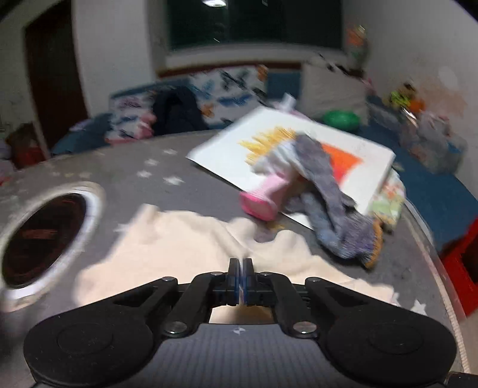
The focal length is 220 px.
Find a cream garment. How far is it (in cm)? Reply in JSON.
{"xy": [183, 245], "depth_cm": 20.1}
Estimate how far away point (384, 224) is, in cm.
22.6
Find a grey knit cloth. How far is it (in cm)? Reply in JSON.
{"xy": [346, 232], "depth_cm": 19.8}
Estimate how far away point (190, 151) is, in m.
0.434
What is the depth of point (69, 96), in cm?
159.8
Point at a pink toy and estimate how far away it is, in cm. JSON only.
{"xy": [263, 202], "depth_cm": 23.0}
